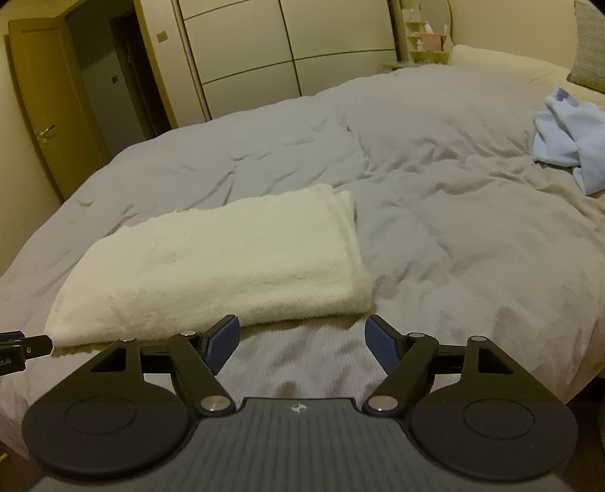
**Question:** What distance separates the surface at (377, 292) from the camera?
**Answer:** 0.279 m

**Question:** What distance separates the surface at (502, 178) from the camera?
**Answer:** 0.412 m

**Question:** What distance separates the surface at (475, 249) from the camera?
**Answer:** 0.296 m

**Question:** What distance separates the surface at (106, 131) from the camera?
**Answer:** 2.905 m

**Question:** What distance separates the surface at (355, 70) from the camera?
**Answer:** 2.018 m

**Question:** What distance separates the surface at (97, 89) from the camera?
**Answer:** 2.514 m

